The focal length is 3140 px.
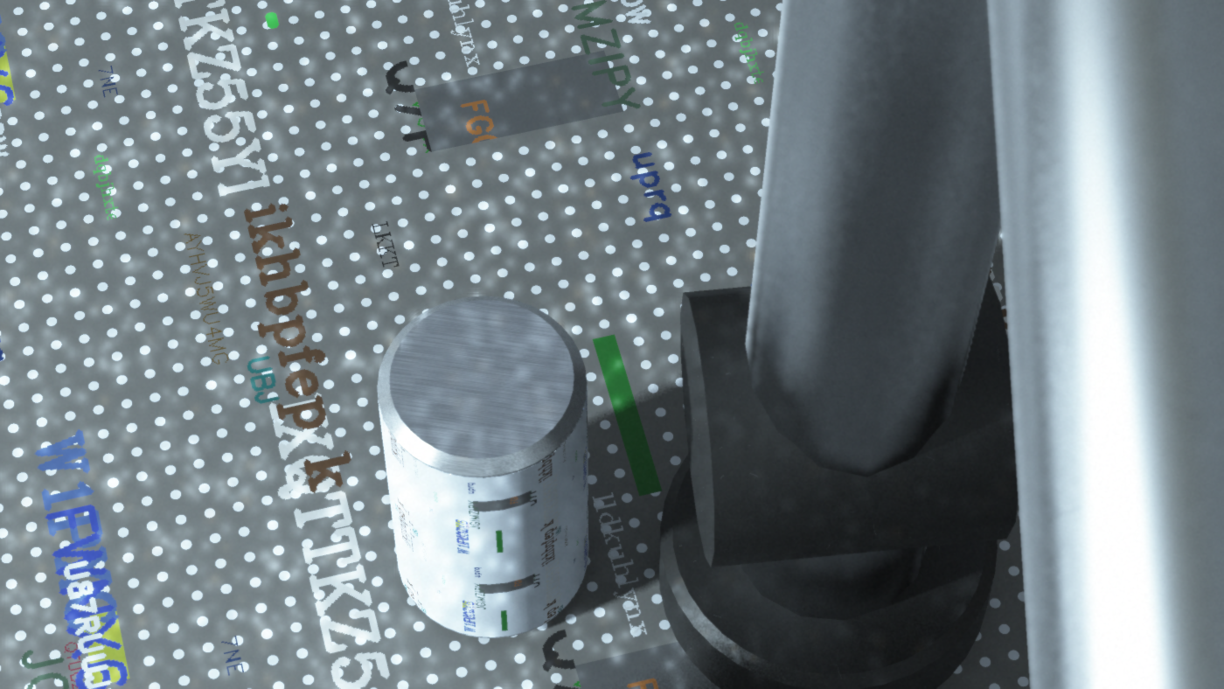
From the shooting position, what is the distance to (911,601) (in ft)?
3.414

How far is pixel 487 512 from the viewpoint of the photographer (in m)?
0.990

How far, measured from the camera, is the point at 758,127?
1.183 meters

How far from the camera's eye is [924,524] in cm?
96.3

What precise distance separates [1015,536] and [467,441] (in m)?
0.224

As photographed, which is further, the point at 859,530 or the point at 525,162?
the point at 525,162

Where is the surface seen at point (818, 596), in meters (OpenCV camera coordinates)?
(0.068, 0.082, 1.024)

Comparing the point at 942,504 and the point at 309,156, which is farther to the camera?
the point at 309,156

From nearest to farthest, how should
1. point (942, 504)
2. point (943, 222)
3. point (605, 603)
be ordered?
point (943, 222) < point (942, 504) < point (605, 603)

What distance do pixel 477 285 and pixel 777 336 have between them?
0.267 meters

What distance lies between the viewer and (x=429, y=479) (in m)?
0.980

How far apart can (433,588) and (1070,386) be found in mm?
626

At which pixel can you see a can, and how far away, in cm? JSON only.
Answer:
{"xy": [487, 464], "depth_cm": 96.9}

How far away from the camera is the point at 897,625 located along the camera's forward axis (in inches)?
40.79

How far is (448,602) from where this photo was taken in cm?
105.0

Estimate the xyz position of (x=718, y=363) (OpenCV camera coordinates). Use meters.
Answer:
(0.032, 0.006, 0.948)

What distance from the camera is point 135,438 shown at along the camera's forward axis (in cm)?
111.2
